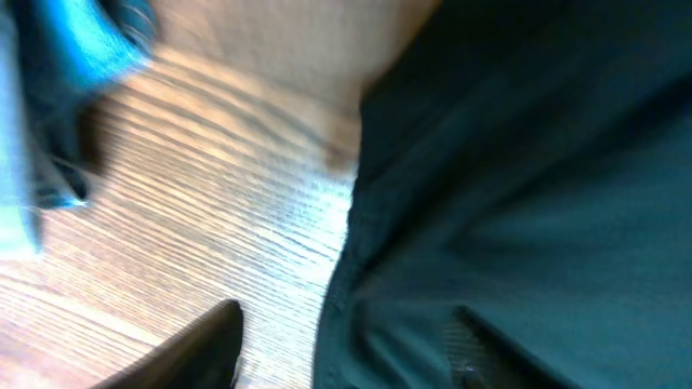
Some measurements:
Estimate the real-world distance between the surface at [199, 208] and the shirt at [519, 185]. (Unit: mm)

roughly 117 millimetres

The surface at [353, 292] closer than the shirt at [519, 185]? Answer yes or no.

no

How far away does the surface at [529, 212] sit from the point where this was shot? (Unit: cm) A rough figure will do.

roughly 11 centimetres

